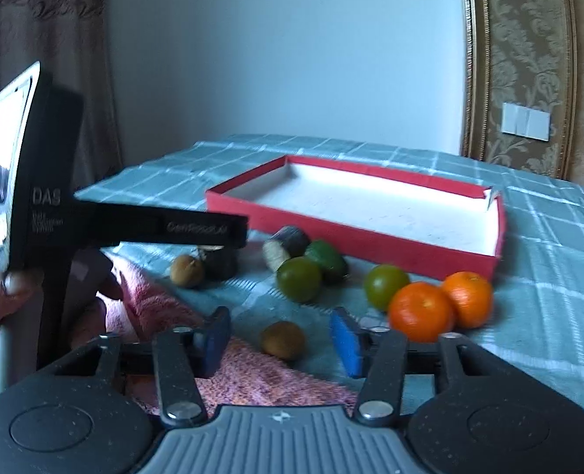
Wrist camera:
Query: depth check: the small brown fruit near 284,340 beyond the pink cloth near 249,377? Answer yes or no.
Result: Yes.
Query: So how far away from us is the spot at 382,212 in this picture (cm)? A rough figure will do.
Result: Roughly 38 cm.
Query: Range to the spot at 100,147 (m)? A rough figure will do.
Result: 1.06 m, roughly.
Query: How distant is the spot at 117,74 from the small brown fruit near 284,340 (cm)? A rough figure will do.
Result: Straight line: 124 cm.
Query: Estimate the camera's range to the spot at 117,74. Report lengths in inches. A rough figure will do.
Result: Its depth is about 39 in.
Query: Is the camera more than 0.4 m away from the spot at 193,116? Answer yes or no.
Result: Yes.
